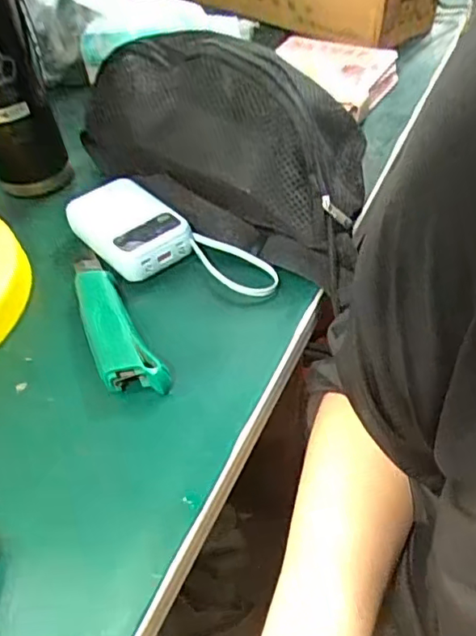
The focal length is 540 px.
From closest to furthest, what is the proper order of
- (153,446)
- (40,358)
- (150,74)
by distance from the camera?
(153,446) < (40,358) < (150,74)

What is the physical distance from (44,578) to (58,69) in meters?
0.572

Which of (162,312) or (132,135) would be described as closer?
(162,312)

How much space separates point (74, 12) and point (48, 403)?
0.471 metres

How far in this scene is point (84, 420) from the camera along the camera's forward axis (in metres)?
0.359

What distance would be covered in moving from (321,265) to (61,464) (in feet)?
0.761

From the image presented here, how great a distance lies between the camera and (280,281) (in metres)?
0.433

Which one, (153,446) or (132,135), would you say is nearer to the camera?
(153,446)

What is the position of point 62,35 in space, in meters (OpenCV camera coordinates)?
(-0.173, -0.260, 0.701)

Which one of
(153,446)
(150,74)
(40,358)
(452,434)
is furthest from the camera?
(150,74)

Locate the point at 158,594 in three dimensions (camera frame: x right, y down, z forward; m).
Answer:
(-0.043, 0.144, 0.257)

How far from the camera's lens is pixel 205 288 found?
0.443 metres

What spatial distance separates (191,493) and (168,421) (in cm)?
6.1

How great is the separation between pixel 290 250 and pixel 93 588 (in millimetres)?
283

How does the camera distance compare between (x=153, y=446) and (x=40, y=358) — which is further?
(x=40, y=358)

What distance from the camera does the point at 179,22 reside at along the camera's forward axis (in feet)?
2.180

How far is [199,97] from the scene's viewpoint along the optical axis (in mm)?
483

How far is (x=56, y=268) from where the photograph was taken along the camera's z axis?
1.588 feet

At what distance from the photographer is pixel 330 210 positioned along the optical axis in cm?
42.3

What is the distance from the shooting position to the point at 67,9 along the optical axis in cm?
69.3

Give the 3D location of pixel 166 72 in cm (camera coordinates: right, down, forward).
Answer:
(-5.0, -17.0, 51.0)

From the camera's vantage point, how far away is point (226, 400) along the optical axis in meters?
0.363

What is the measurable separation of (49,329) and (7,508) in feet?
0.492
